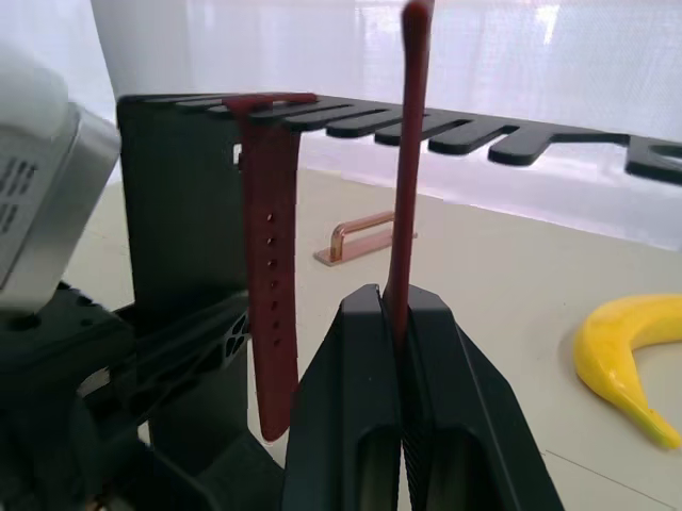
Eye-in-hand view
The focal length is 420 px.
Please determine how far apart point column 407, row 368 and point column 532, row 94 are. Give it in cm. No need to be exact. -> 59 cm
What's the camera depth reading for point column 532, row 94? Give it in cm. No need to be exact. -> 55 cm
From the camera, how far is point column 64, row 152? Give it in cm. No need to be exact. -> 8 cm
Which of point column 599, row 352 and point column 20, row 310 is the camera farther from? -> point column 599, row 352
